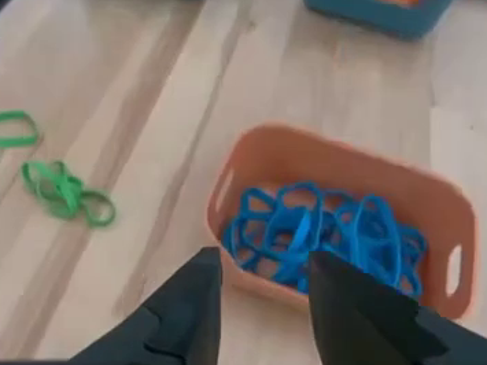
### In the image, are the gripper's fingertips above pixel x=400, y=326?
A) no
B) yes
B) yes

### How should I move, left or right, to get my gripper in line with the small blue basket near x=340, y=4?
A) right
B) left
A) right

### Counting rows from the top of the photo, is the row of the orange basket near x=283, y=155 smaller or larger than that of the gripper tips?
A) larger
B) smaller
B) smaller

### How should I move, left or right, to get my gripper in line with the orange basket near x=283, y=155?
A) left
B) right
B) right

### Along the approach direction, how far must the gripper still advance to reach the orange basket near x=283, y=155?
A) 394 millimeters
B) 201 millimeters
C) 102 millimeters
B) 201 millimeters

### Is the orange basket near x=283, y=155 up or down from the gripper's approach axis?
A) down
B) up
A) down

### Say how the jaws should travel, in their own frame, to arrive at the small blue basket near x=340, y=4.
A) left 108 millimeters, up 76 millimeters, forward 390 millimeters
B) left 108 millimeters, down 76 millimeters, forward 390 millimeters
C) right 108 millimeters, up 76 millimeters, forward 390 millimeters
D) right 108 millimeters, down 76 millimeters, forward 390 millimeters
C) right 108 millimeters, up 76 millimeters, forward 390 millimeters

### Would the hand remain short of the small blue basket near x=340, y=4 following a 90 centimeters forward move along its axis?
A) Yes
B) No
B) No

